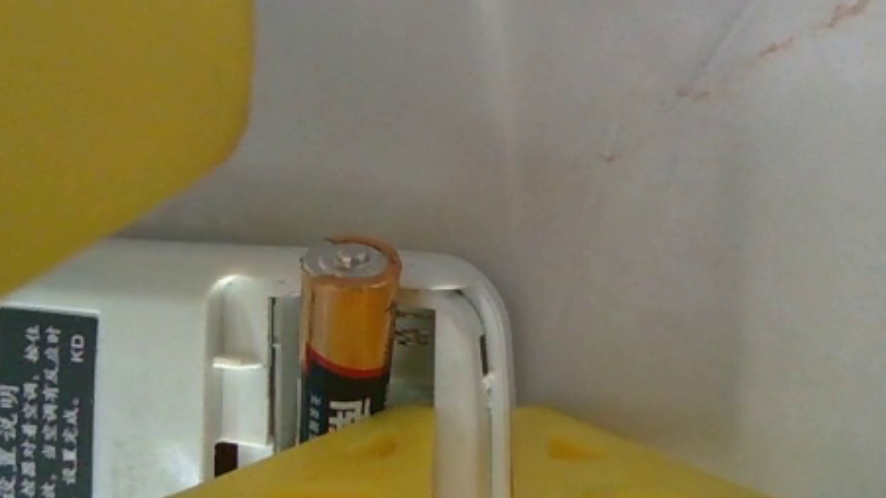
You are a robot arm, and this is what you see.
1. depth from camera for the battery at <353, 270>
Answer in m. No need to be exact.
Around 0.08 meters
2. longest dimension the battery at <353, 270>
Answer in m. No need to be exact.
Around 0.02 meters
